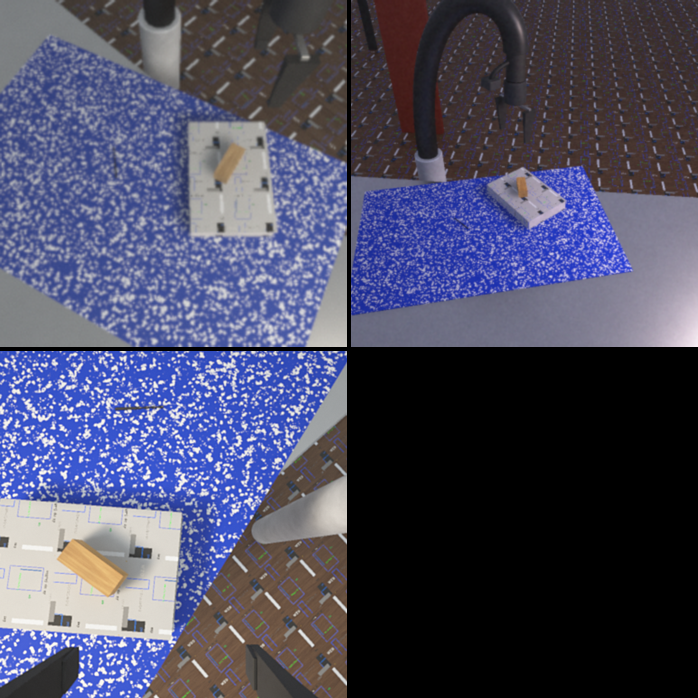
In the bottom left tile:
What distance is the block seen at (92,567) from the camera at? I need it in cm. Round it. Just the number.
27
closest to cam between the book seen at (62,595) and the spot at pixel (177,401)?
book seen at (62,595)
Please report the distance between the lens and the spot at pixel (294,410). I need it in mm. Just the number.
330
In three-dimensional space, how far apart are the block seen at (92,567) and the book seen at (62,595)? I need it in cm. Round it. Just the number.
5
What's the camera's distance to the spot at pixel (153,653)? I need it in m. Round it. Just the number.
0.31
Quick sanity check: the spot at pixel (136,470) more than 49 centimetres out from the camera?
No.
